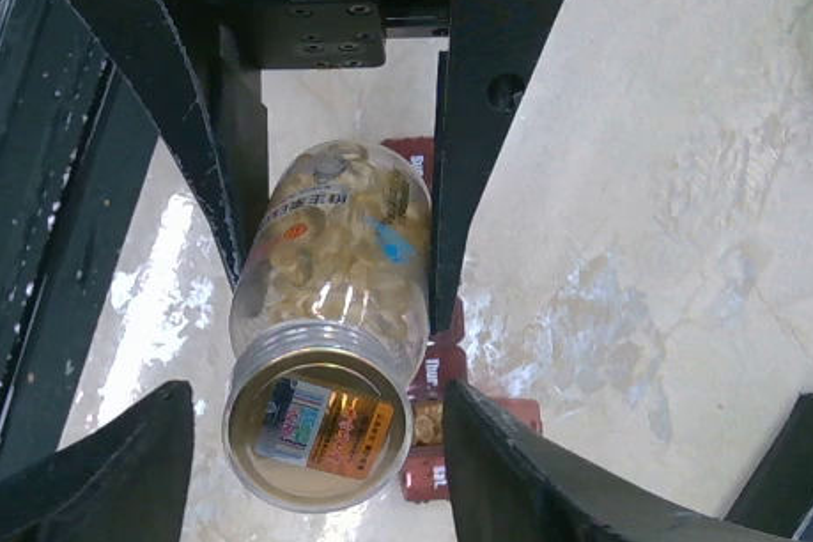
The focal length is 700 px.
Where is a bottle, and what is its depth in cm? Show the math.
Position in the image: (332, 293)
Endpoints: (230, 320), (428, 333)
Span in pixels = √((428 - 230)² + (333 - 320)²) = 198 px
Physical span ≈ 4.9 cm
Depth = focal length · physical span / span in pixels = 700 · 4.9 / 198 = 17.3 cm
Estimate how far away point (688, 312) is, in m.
0.403
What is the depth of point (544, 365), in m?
0.404
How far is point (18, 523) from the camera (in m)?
0.073
